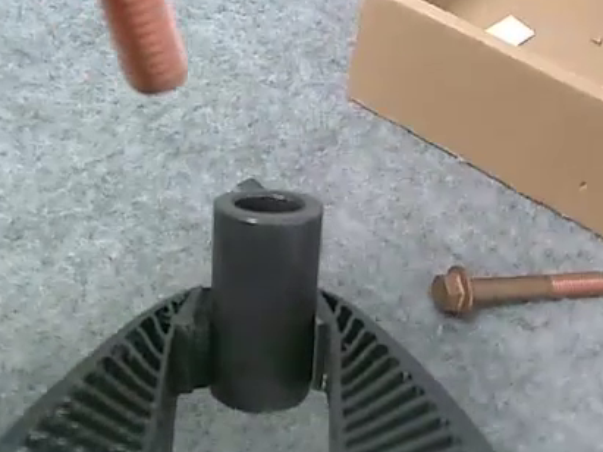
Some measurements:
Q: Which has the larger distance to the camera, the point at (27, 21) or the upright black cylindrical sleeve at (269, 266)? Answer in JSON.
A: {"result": "point at (27, 21)"}
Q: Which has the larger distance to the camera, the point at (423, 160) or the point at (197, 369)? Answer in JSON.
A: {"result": "point at (423, 160)"}
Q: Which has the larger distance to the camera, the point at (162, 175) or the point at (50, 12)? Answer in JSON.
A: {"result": "point at (50, 12)"}
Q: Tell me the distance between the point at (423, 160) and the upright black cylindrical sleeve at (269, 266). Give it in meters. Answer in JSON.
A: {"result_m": 0.210}
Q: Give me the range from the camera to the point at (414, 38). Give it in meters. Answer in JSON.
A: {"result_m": 0.279}
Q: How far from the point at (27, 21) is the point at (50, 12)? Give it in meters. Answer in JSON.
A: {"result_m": 0.013}
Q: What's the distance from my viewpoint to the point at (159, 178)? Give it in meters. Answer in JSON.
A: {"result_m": 0.293}
